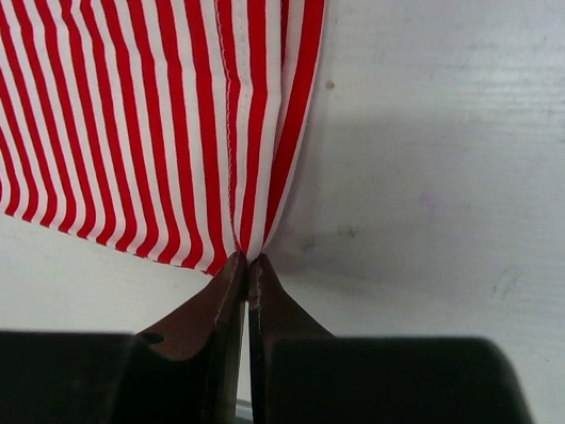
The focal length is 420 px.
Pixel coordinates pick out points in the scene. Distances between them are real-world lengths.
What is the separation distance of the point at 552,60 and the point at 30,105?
16.6 cm

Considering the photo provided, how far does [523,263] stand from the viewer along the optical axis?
0.128 metres

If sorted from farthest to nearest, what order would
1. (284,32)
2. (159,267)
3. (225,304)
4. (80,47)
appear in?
(159,267)
(80,47)
(284,32)
(225,304)

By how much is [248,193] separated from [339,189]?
2.9 cm

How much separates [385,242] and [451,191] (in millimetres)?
27

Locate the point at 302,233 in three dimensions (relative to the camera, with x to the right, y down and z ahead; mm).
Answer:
(7, 7, 146)

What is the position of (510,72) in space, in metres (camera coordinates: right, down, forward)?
(0.056, -0.034, 0.104)

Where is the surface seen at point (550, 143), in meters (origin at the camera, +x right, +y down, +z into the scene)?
(0.069, -0.018, 0.109)

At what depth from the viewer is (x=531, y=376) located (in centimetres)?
14.8

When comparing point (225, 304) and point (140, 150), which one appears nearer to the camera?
point (225, 304)

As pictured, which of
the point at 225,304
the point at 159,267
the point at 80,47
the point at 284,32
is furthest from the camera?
the point at 159,267

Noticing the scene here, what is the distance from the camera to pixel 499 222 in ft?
0.406

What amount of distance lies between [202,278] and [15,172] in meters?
0.092

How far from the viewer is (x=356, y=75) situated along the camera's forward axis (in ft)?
0.377

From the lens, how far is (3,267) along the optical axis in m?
0.213

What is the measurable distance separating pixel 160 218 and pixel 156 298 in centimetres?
4.8

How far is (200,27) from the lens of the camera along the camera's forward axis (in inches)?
4.68

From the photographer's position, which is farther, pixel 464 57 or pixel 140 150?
pixel 140 150

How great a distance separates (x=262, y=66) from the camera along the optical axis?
11.8 cm

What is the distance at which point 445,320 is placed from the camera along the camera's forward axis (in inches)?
5.78

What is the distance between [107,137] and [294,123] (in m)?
0.071

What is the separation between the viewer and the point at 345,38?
111mm

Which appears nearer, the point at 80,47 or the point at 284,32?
the point at 284,32
